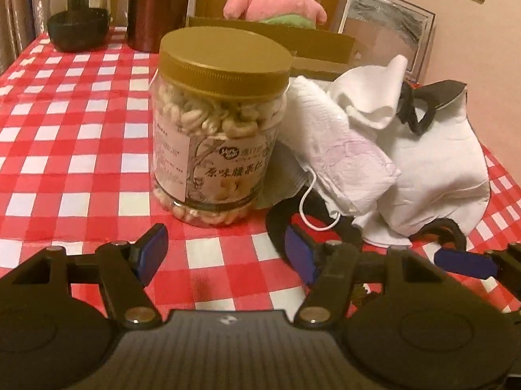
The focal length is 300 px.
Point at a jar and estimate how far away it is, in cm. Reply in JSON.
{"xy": [219, 87], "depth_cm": 16.8}
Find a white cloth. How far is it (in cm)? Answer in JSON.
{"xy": [354, 173], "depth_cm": 21.0}
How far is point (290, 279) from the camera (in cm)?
20.9
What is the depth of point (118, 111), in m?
0.345
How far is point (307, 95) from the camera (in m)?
0.235
